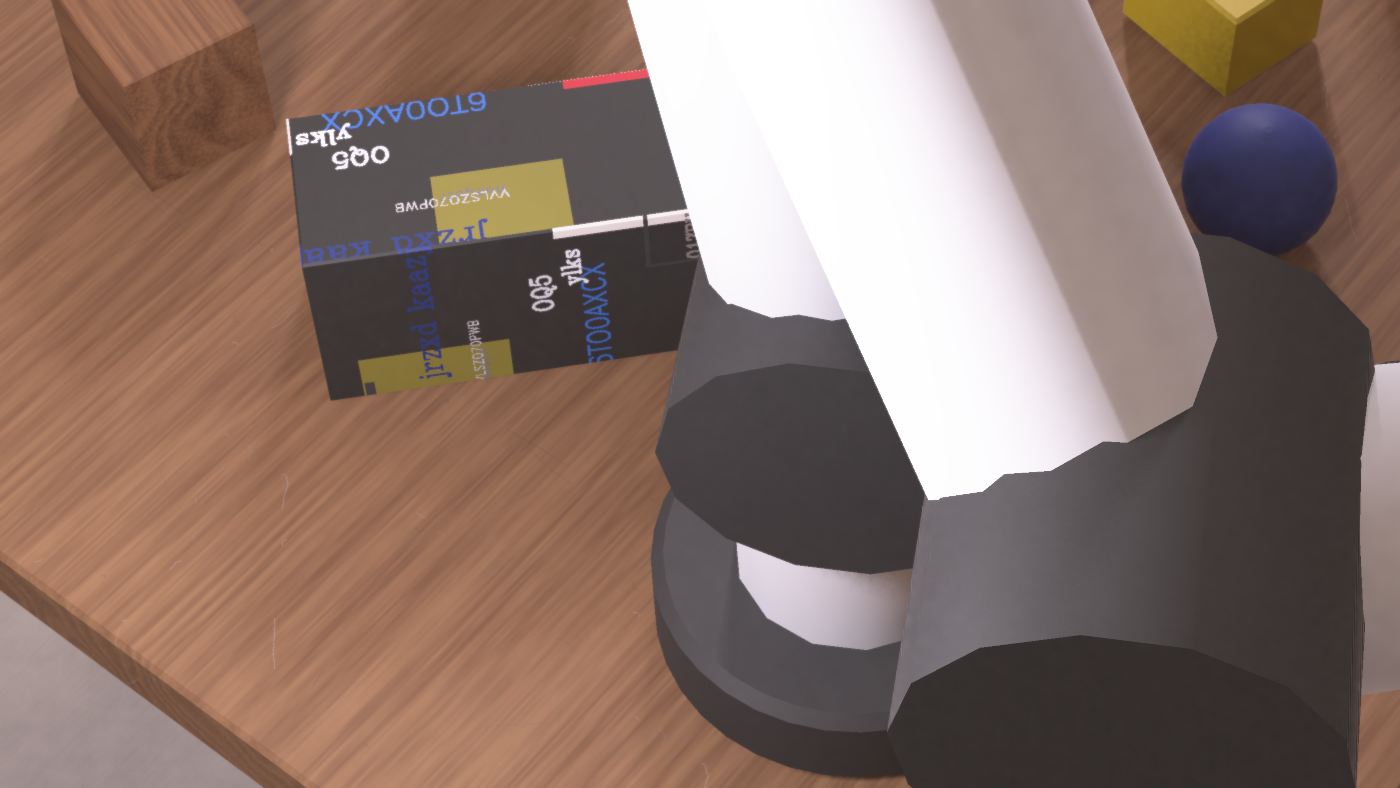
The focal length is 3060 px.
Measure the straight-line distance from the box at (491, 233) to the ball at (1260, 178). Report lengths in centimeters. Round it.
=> 25cm
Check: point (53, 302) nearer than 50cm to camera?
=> no
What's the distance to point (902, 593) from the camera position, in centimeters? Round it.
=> 90cm
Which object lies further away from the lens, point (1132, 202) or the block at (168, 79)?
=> the block at (168, 79)
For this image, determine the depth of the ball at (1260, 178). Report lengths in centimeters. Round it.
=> 101cm
